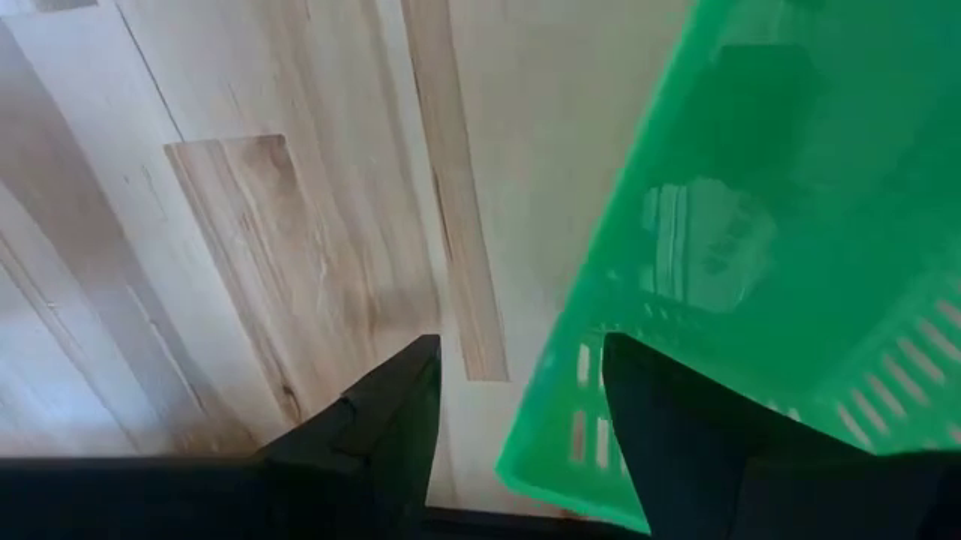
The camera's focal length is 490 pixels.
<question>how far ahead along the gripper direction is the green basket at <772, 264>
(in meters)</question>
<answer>0.040 meters ahead.</answer>
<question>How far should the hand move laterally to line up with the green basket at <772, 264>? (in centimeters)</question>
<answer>Estimate: 7.6 centimeters right.</answer>
